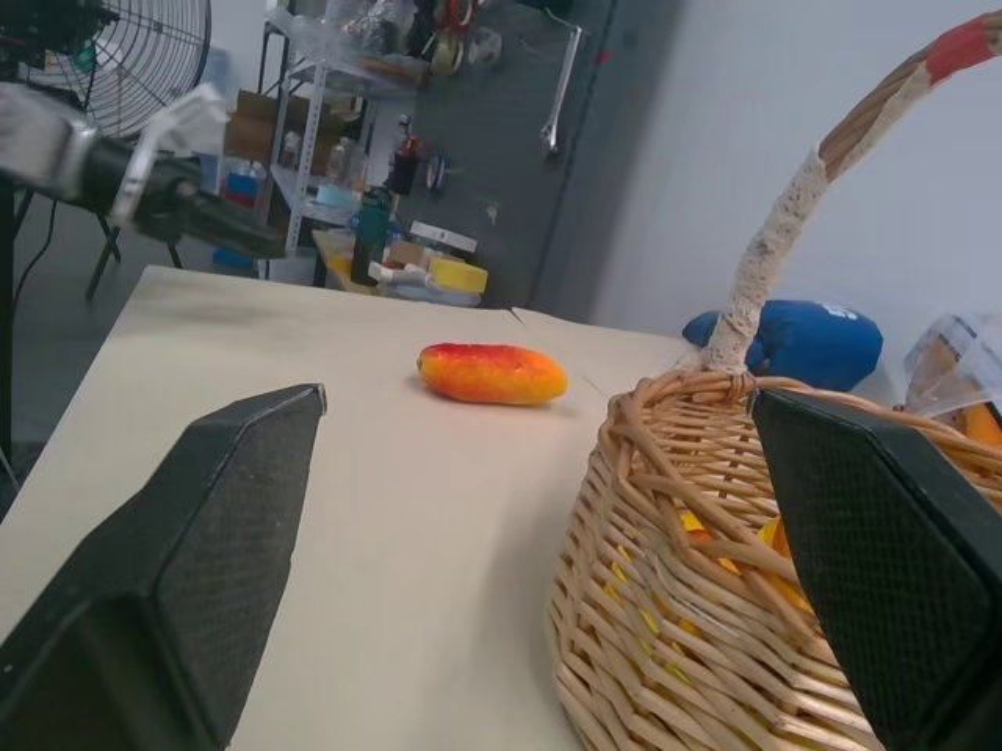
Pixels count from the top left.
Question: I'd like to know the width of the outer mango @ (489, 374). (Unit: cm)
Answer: about 4.1 centimeters

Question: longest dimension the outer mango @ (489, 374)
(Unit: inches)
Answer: about 4.4 inches

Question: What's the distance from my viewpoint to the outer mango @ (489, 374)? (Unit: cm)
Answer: about 44.0 centimeters

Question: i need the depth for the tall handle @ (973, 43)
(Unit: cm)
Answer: about 19.7 centimeters

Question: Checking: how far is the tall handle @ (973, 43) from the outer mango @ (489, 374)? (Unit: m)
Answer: about 0.308 meters

